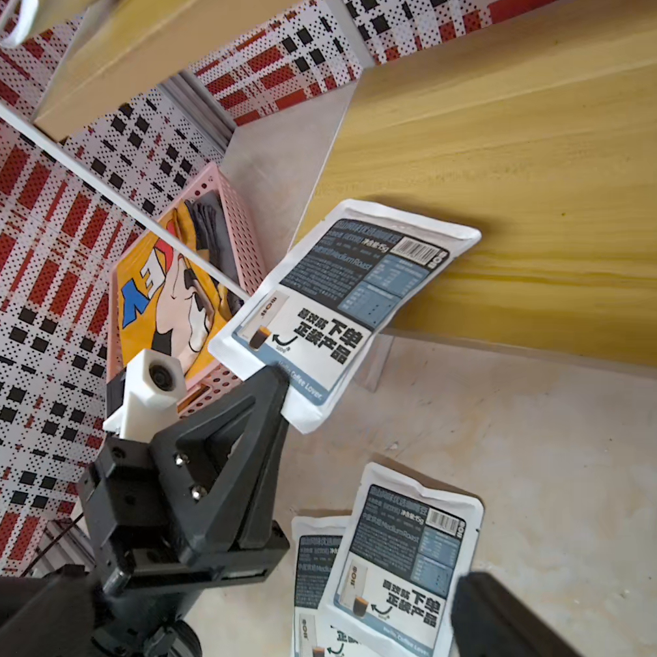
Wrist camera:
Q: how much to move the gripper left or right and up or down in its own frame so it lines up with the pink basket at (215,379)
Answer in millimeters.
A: left 60 / down 155
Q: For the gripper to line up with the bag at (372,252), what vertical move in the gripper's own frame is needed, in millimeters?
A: up 33
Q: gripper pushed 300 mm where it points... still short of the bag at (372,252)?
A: nope
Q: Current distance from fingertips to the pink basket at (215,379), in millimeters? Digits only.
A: 415
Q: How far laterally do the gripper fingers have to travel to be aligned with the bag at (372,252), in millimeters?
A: right 54
